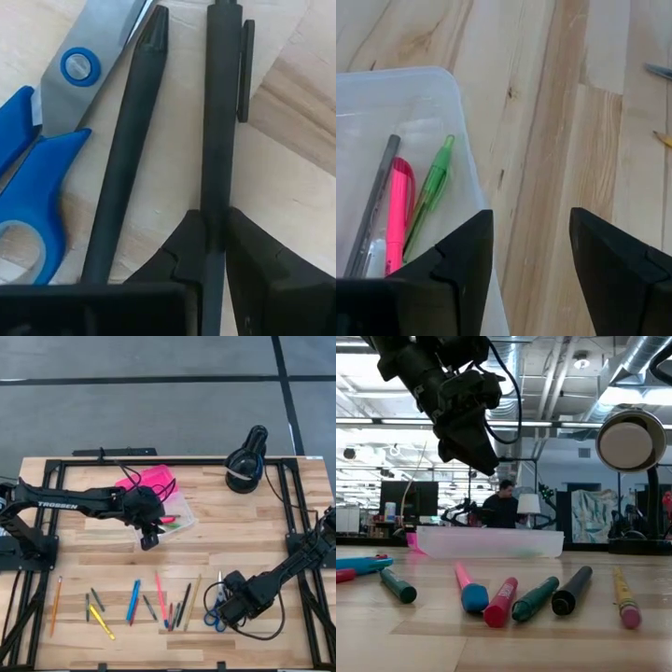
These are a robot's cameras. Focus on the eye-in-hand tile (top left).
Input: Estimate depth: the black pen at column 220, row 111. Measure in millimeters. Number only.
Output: 95
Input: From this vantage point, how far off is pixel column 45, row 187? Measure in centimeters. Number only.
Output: 10.1
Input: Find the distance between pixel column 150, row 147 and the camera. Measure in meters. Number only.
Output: 0.105
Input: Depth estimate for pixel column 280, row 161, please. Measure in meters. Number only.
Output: 0.106
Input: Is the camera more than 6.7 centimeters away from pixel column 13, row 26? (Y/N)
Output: Y
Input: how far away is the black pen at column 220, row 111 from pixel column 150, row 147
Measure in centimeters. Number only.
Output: 2.7
